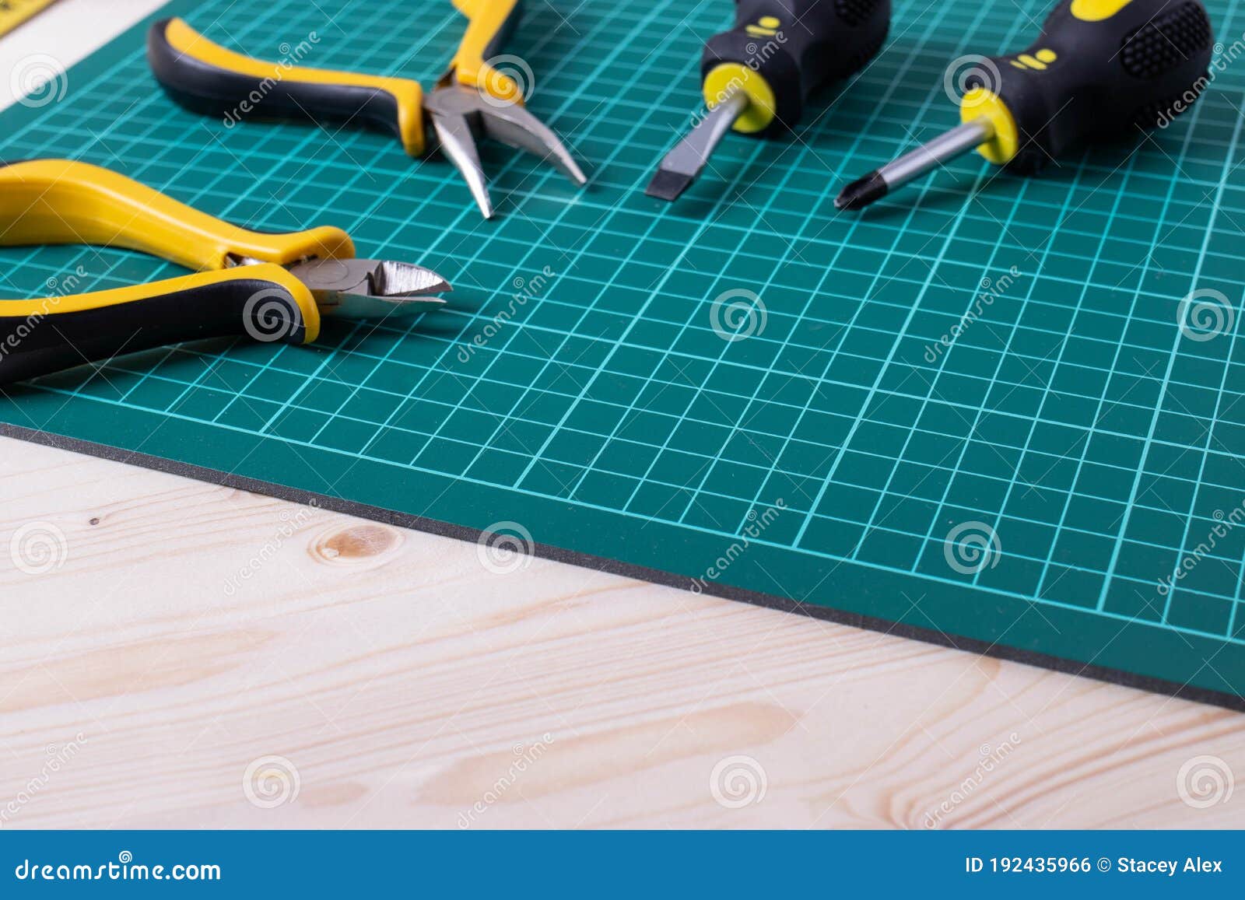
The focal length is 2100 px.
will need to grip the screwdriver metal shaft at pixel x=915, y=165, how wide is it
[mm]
approx. 5mm

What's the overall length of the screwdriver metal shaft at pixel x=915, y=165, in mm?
approx. 38mm

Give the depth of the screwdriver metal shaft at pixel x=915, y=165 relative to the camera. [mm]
approx. 449mm

